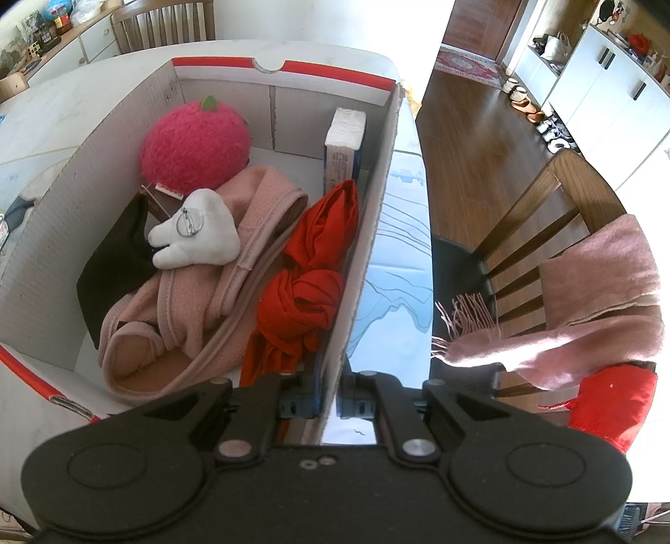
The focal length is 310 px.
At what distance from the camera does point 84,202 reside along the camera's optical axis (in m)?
0.178

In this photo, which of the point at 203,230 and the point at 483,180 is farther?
the point at 483,180

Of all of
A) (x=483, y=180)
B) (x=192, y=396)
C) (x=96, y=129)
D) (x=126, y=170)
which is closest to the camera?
(x=192, y=396)

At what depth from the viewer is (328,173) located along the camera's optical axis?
0.761 ft

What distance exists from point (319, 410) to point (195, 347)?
0.124 metres

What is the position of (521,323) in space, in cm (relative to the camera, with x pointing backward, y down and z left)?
(-89.0, 12.4, -63.9)

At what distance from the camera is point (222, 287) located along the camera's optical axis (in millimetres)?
191

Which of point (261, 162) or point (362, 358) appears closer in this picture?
point (362, 358)

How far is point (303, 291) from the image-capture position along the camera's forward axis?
186 mm

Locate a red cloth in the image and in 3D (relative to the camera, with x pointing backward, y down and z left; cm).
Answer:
(309, 285), at (-18.9, 0.0, 1.2)

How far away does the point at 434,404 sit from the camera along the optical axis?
0.250 feet

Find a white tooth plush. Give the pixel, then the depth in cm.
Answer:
(197,241), 17.6 cm

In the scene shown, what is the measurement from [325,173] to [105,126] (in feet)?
0.610

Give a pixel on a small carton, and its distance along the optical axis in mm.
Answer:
[344,146], 208 mm

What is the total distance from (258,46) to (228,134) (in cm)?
35.8

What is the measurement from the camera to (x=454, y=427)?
0.063m

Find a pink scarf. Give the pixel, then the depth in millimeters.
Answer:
[586, 293], 345 millimeters

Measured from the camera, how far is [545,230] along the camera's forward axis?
0.473 m

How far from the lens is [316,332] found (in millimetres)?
194

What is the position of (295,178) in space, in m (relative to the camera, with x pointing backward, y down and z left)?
(-0.289, -0.104, 0.034)

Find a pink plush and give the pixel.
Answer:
(194, 146)

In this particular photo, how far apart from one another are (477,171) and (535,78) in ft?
4.978
